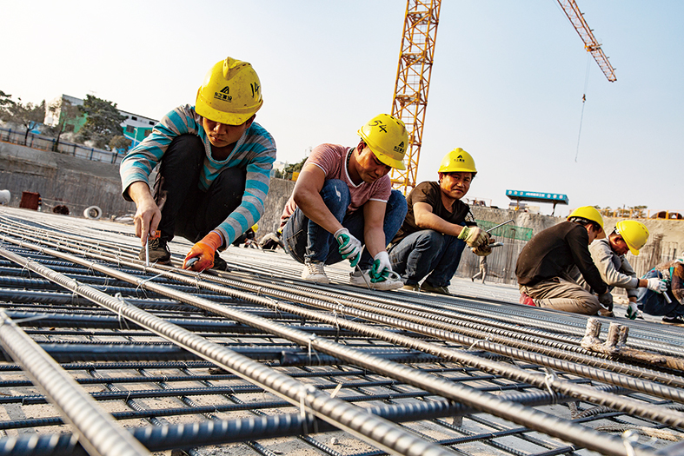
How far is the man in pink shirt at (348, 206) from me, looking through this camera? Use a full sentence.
The man in pink shirt at (348, 206) appears at a camera distance of 269.9 cm.
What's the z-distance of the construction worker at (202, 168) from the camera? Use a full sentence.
From the viewpoint of this photo, the construction worker at (202, 168) is 240.2 cm away.
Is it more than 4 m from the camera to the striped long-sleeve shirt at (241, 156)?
no
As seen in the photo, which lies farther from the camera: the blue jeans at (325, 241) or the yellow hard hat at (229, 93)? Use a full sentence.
Between the yellow hard hat at (229, 93) and the blue jeans at (325, 241), the one that lies farther from the camera is the blue jeans.
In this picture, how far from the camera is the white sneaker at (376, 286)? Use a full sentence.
In this image, the depth of the white sneaker at (376, 286) is roughly 251.7 cm.
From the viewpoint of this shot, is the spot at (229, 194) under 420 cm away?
yes
